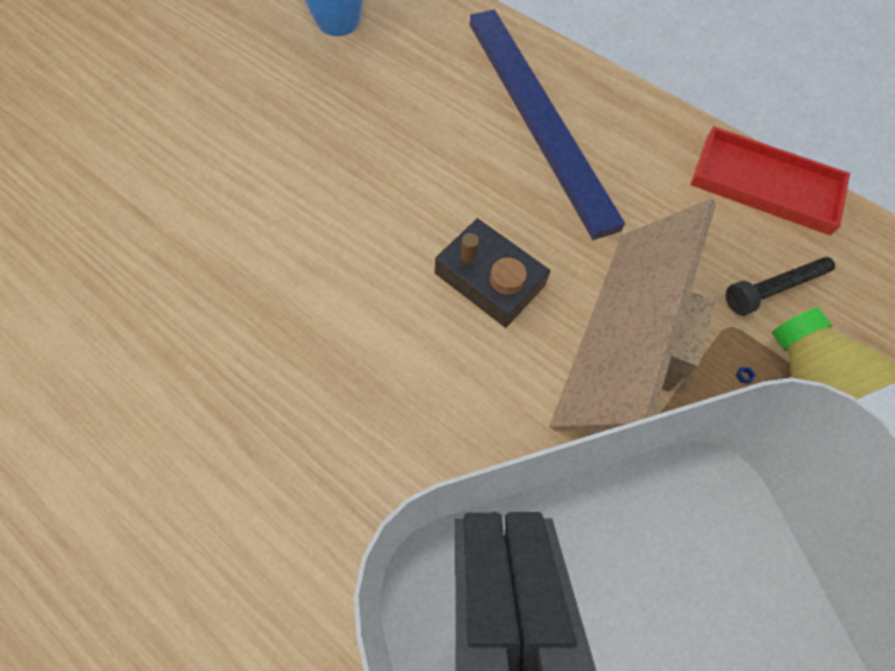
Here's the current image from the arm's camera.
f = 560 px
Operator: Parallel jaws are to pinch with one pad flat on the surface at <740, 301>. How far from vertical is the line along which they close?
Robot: 89°
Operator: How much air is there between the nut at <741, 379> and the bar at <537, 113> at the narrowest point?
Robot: 12.4 centimetres
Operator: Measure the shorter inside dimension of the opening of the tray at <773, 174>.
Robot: 4.9 centimetres
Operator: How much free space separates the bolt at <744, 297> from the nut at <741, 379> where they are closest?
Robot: 3.6 centimetres
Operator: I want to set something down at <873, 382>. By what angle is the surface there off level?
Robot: 13°
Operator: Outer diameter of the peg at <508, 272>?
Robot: 2.2 centimetres
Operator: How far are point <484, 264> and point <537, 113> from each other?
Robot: 15.6 centimetres
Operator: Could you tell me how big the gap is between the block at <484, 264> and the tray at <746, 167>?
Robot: 14.9 centimetres
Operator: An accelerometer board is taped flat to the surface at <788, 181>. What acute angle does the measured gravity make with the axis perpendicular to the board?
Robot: 0°
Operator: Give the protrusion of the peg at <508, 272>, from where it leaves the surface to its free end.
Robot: 0.9 centimetres
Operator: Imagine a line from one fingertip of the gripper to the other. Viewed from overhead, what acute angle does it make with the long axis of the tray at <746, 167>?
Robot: 25°
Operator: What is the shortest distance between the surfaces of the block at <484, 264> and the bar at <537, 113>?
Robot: 5.3 centimetres
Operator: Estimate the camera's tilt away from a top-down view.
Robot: 25°
